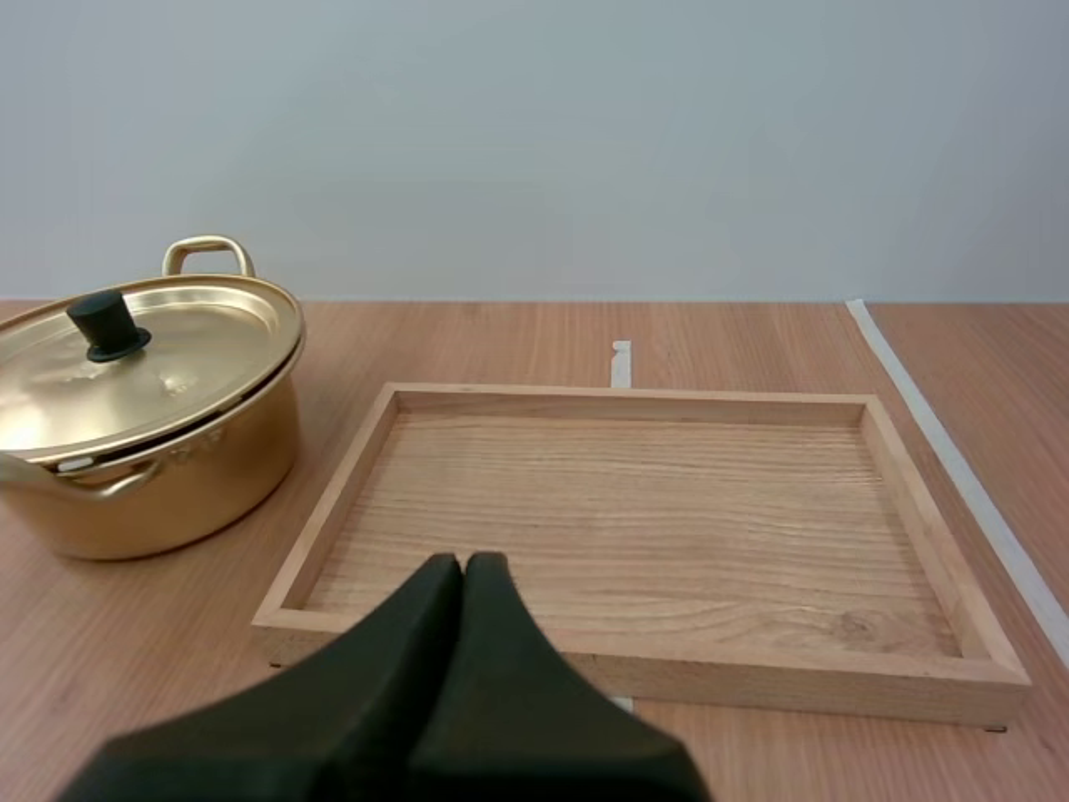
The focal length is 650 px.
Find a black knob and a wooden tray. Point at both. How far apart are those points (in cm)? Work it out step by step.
Black knob: at (102, 318), depth ≈ 28.1 cm
Wooden tray: at (747, 550), depth ≈ 26.8 cm
Offset across the image ≈ 29.5 cm
Depth offset = 28.1 - 26.8 = 1.3 cm
Total distance = √(offset across the image² + depth offset²) = √(29.5² + 1.3²) = 29.5 cm
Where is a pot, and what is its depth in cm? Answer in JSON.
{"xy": [142, 438], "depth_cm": 24.3}
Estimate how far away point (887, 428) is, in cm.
30.3
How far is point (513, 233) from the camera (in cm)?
45.4
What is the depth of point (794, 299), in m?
0.459
